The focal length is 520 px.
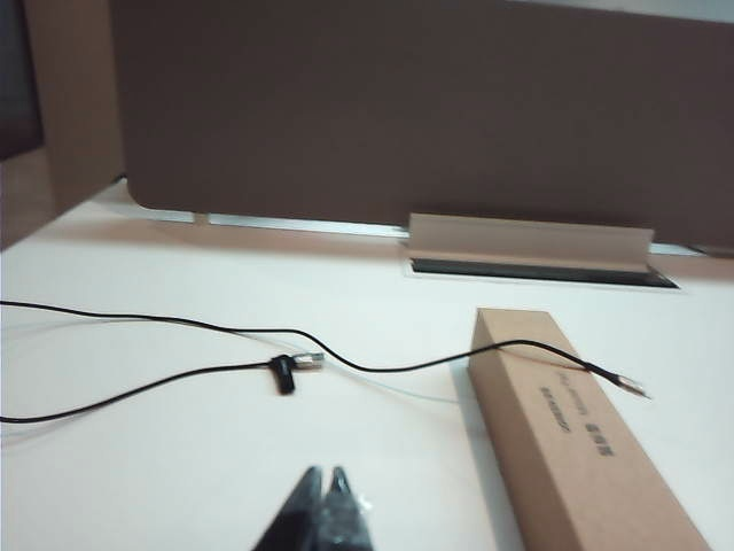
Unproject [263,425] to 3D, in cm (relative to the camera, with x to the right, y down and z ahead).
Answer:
(-8.8, 11.4, 40.3)

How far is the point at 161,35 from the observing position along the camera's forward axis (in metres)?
0.670

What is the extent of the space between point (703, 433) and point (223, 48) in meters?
0.682

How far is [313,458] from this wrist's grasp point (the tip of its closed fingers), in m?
0.297

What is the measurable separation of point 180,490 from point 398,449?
15.3 centimetres

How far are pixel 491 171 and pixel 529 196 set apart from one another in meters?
0.073

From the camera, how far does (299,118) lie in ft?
2.376

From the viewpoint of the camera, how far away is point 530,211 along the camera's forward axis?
0.799 meters

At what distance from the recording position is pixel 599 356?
1.786ft

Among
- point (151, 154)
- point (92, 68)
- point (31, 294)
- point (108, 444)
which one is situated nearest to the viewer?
point (108, 444)

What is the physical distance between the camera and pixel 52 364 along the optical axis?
45.2cm

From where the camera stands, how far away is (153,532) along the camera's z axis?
12.24 inches

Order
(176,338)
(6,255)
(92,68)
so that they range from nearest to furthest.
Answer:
(176,338)
(6,255)
(92,68)

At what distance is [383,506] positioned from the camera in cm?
34.2

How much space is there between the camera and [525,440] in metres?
0.334

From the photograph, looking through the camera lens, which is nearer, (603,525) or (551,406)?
(603,525)

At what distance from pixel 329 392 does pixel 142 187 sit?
49.8 centimetres

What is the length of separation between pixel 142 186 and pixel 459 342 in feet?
1.723

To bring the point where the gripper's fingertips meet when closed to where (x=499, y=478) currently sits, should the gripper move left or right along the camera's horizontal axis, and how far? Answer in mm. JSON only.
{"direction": "right", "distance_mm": 97}

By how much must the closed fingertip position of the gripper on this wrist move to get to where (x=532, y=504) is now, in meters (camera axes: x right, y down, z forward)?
(0.103, 0.099, 0.221)

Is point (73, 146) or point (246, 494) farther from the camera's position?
point (73, 146)

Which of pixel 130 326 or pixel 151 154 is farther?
pixel 151 154

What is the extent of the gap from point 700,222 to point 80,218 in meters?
0.950

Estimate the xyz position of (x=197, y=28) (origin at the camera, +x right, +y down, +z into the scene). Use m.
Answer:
(-0.228, -0.317, 0.667)

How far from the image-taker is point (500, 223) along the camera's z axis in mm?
772

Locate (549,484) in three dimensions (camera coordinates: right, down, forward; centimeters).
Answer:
(9.6, 11.6, 29.1)

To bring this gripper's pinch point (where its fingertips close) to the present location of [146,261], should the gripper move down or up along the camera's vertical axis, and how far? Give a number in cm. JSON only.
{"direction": "up", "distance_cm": 5.8}
